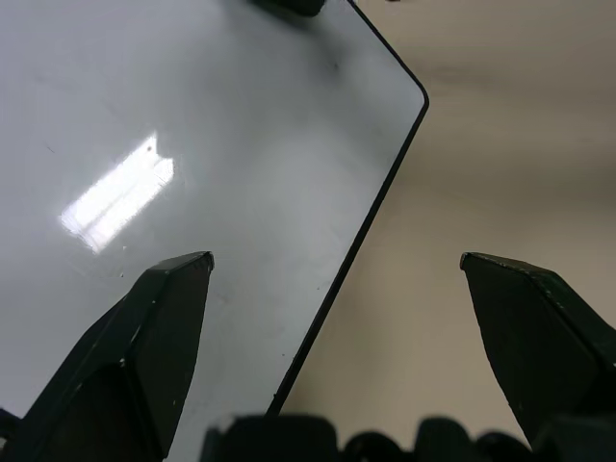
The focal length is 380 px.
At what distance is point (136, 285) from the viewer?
0.07 m

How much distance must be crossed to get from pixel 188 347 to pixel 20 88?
0.336ft

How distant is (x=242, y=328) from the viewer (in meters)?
0.14

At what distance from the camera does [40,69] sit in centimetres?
12.3

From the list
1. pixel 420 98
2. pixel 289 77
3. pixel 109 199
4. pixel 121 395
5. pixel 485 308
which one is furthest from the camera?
pixel 420 98

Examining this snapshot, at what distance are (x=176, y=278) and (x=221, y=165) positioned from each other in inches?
3.27

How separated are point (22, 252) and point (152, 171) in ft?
0.15

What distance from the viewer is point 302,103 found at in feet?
0.62

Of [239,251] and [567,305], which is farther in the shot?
[239,251]

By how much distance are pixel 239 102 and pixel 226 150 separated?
26 millimetres

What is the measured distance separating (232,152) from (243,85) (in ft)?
0.12

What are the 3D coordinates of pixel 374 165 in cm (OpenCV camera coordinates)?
(3.6, -3.6, 20.5)

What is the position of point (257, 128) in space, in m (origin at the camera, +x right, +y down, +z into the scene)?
(-0.022, -0.046, 0.167)

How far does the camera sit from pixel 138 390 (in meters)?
0.06

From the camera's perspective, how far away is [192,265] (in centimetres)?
9.0

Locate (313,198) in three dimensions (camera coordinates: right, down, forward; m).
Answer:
(0.002, -0.015, 0.175)

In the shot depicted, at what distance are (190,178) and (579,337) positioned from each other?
0.13m

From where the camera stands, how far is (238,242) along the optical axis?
0.15 meters

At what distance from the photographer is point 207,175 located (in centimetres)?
14.7

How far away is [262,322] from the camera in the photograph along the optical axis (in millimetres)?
143

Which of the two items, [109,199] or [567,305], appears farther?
[109,199]

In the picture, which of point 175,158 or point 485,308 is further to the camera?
point 175,158

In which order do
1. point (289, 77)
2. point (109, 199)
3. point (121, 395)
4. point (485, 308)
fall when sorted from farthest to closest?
1. point (289, 77)
2. point (109, 199)
3. point (485, 308)
4. point (121, 395)
